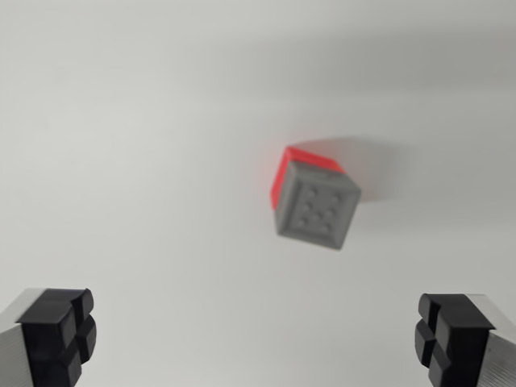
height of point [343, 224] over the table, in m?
0.102 m
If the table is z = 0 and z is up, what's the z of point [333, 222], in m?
0.102 m
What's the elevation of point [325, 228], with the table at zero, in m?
0.102 m
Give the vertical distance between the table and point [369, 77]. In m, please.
0.000 m
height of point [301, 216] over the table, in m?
0.102 m
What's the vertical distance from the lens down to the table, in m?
0.415 m
